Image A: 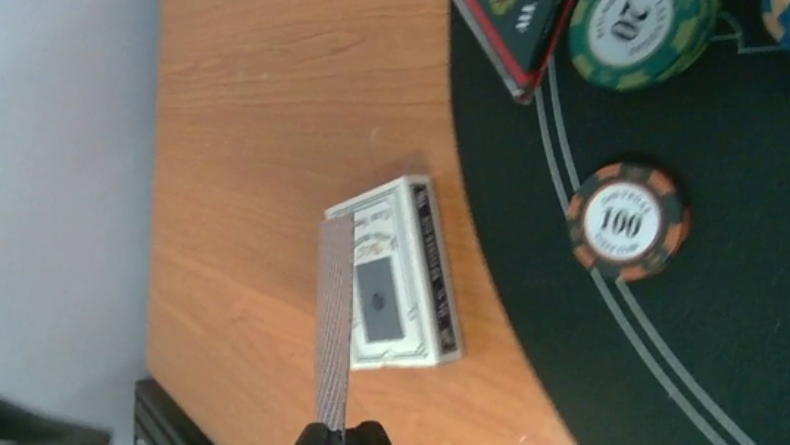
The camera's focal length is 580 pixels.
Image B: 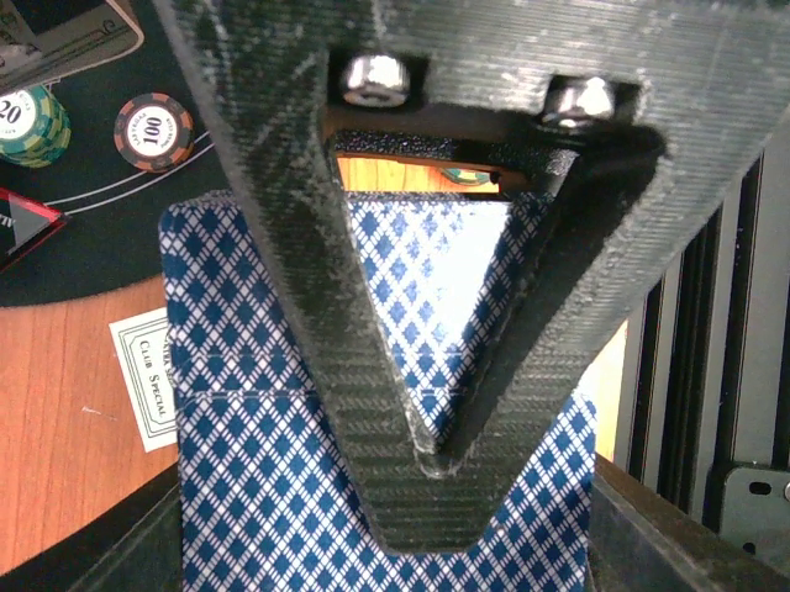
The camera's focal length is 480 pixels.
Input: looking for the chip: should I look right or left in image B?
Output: Left.
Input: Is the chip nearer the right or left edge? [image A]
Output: Right.
